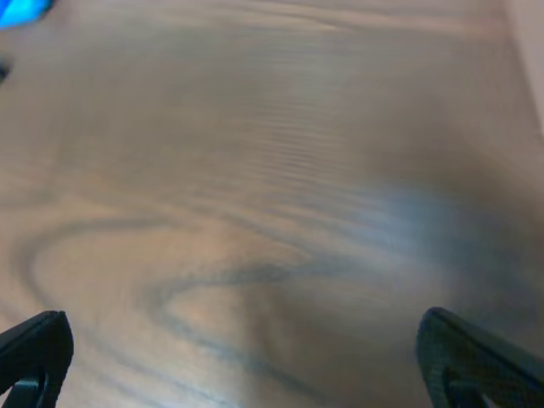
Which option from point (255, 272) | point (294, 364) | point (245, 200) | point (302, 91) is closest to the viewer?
point (294, 364)

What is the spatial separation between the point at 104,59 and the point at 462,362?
327mm

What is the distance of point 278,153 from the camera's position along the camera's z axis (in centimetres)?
23.0

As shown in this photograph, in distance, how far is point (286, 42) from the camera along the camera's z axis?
0.28 metres

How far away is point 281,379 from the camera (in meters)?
0.17

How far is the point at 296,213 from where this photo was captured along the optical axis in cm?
20.9

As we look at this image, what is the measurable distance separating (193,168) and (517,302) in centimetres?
18.4

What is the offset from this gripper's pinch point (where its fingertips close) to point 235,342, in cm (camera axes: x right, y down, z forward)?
(-1.0, 3.3, 8.4)

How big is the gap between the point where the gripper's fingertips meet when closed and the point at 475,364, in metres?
0.05

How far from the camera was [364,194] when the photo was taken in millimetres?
210

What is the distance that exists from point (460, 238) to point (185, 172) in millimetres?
159

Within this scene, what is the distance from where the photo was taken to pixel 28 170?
0.25 metres

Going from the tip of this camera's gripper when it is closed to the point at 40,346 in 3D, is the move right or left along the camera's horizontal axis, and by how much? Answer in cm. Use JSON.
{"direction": "left", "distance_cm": 4.4}

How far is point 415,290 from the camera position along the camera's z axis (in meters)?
0.18

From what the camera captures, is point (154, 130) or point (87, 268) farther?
point (154, 130)

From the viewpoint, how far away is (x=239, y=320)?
0.604 ft

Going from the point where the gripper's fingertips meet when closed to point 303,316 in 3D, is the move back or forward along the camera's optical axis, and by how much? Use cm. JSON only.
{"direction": "forward", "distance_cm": 8.7}

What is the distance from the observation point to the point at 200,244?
0.21 m

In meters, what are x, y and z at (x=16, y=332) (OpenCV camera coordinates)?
(-0.053, 0.027, 0.072)

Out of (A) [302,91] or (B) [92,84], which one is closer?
(A) [302,91]

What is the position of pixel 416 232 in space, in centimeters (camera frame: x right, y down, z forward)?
(7.4, 1.5, 19.6)

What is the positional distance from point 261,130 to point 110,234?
0.12 metres

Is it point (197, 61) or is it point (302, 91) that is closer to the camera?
point (302, 91)

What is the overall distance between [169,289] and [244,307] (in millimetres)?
43

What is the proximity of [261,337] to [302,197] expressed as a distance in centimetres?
8.0

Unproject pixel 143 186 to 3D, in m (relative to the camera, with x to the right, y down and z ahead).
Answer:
(-0.083, -0.011, 0.231)

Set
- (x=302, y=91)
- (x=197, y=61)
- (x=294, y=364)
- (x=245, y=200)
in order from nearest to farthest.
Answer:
(x=294, y=364) < (x=245, y=200) < (x=302, y=91) < (x=197, y=61)
